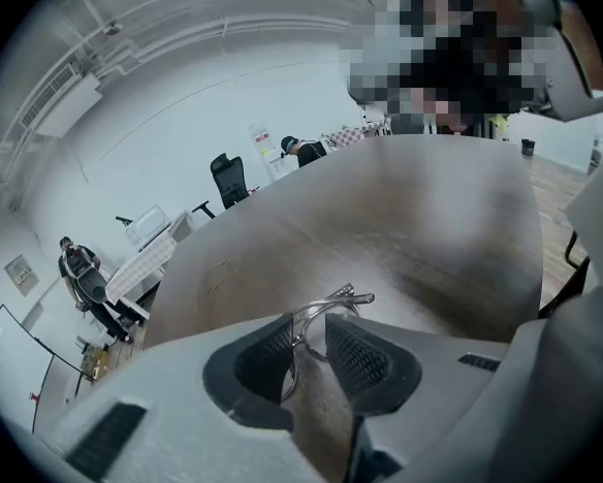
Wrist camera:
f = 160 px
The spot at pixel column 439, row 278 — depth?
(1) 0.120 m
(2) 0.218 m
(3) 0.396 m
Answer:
1
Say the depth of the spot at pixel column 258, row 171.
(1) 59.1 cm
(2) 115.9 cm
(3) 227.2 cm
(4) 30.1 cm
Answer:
3
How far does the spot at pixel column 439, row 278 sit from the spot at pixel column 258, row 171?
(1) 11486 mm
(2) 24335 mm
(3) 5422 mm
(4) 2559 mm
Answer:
4
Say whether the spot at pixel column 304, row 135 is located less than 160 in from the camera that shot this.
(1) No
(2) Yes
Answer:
2
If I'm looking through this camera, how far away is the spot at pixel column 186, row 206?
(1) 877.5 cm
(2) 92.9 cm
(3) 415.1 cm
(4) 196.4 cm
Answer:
4
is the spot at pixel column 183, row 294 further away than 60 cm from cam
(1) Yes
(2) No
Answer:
2
